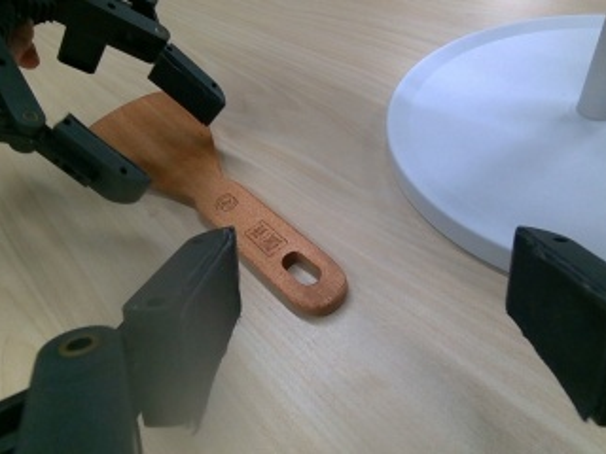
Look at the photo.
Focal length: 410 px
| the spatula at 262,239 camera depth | 185 mm |
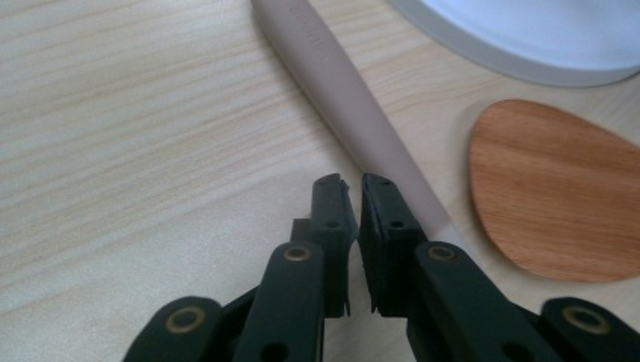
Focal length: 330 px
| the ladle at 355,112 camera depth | 117 mm |
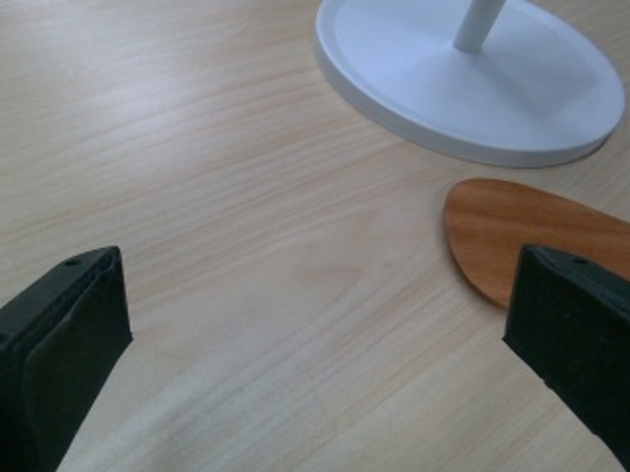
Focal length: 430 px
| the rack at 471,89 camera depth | 270 mm |
